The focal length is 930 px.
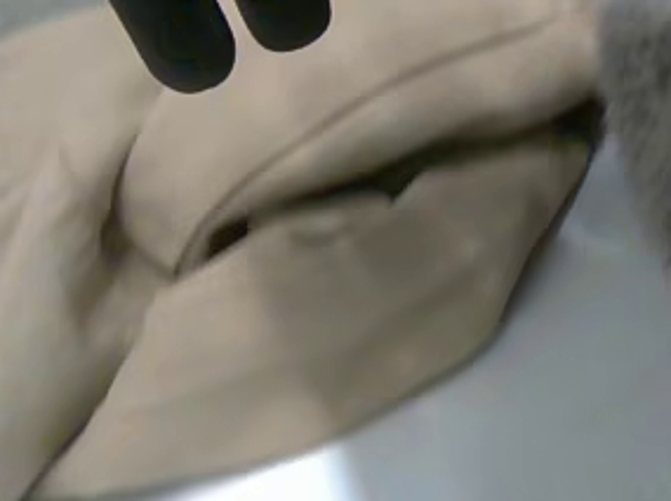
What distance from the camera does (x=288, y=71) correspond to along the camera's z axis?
21.1 cm

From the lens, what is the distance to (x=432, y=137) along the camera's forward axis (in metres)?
0.198

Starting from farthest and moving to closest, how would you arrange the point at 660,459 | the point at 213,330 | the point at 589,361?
the point at 213,330
the point at 589,361
the point at 660,459

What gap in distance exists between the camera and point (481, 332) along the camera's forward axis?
18.2 centimetres

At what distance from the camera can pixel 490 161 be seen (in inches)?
7.78

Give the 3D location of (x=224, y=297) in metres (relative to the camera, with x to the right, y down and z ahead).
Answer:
(-0.021, 0.009, 0.188)

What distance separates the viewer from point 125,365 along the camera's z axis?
19.6 cm

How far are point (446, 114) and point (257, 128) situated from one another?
4.1 centimetres

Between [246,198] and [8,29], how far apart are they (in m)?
0.494

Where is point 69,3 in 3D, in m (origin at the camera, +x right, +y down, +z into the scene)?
(-0.175, -0.166, 0.631)

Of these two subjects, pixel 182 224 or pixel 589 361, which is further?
pixel 182 224

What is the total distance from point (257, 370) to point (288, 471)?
0.81 inches

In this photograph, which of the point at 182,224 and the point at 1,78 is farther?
the point at 1,78

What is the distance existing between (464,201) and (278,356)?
4.8 centimetres

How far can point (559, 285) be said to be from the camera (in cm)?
18.0

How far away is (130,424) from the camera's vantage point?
0.198 meters

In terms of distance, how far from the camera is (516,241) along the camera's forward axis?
188 mm

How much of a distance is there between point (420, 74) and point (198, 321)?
0.071m

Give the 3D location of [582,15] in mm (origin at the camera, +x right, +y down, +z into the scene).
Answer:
(62, -59, 221)

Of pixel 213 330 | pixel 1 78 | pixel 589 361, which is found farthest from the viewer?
pixel 1 78

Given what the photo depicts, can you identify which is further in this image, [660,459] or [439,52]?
[439,52]

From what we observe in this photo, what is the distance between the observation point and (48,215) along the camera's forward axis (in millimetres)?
209

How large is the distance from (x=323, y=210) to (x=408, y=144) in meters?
0.023
